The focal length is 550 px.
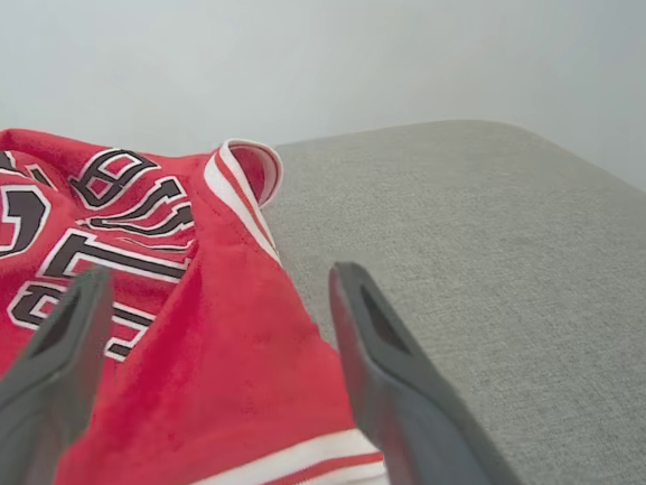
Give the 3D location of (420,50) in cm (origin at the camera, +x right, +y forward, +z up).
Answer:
(10.8, 64.8, 21.7)

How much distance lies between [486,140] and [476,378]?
0.319m

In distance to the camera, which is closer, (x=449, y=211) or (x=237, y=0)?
(x=449, y=211)

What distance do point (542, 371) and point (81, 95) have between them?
1.751 feet

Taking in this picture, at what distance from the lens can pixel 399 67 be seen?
0.650m

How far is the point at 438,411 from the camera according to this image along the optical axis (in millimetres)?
77

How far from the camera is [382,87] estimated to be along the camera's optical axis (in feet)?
2.152

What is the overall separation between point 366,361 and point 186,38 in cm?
56.8

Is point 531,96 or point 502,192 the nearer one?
point 502,192

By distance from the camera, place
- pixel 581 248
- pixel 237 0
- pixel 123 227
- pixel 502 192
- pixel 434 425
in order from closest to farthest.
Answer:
pixel 434 425 < pixel 123 227 < pixel 581 248 < pixel 502 192 < pixel 237 0

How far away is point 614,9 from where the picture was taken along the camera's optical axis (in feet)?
2.224

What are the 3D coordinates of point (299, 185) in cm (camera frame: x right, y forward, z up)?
(-1.7, 40.2, 4.2)

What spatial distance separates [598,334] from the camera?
0.881ft

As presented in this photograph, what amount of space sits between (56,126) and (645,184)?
29.87 inches

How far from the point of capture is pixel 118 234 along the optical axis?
0.736ft

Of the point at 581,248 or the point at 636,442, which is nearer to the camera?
the point at 636,442

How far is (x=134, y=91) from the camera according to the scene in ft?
1.933

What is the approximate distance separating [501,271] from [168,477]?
0.676ft

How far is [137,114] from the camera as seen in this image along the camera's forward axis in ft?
1.968

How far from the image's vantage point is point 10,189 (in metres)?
0.230

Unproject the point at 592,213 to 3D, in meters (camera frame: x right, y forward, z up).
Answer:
(0.169, 0.370, 0.018)

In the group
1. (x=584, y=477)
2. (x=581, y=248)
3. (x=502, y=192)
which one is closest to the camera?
(x=584, y=477)

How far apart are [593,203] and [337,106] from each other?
0.338m
